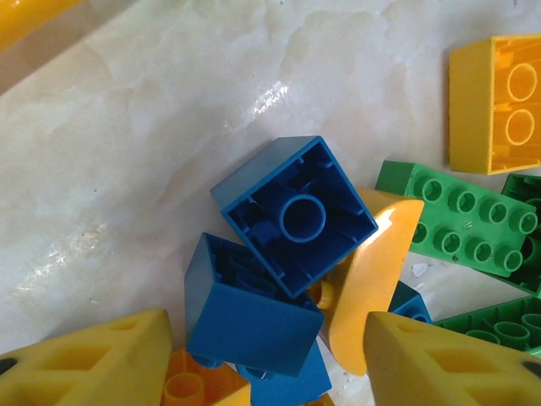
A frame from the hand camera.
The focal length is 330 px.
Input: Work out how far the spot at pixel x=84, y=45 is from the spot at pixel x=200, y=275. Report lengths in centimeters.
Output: 8.1 centimeters.
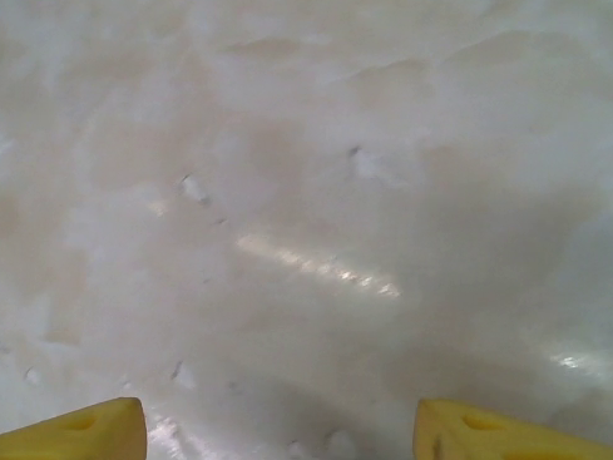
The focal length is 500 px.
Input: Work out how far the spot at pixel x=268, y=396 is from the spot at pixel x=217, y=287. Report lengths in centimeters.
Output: 3.3 centimeters.
